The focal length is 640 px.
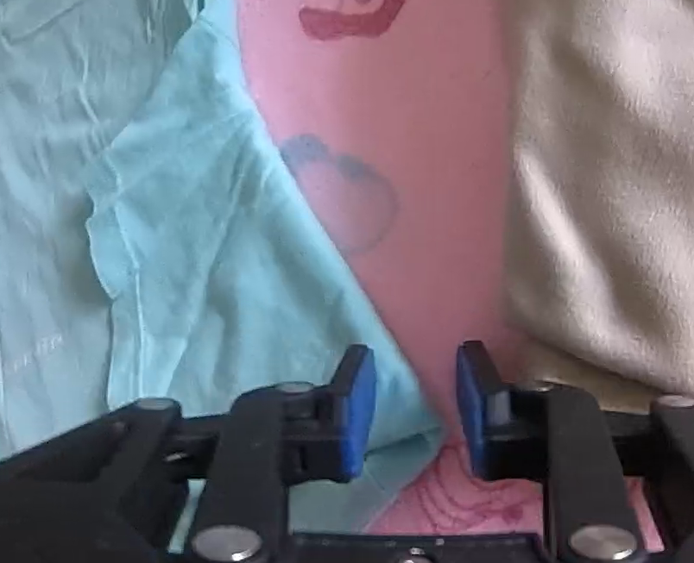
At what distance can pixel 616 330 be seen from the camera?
12.5 cm

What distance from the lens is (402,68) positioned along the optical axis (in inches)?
7.67

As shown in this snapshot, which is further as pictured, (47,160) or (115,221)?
(47,160)

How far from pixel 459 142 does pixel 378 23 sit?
0.059 m

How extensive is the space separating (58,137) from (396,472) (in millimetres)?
250

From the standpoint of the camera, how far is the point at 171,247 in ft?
0.754

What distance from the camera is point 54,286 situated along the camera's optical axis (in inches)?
10.96

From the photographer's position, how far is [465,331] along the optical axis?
0.166 m

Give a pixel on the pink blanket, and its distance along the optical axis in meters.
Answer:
(405,93), 0.192 meters

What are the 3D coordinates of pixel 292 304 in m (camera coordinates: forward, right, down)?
(0.194, -0.017, 0.007)

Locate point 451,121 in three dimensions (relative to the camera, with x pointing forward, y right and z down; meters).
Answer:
(0.181, 0.030, -0.047)

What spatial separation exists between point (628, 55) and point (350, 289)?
0.328 feet

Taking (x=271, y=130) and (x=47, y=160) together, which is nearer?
(x=271, y=130)

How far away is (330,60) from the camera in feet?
0.699

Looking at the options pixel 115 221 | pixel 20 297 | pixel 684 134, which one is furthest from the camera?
pixel 20 297

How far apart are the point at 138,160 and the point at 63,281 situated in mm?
72

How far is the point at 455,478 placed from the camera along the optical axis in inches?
6.27

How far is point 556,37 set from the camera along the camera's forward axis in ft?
0.438
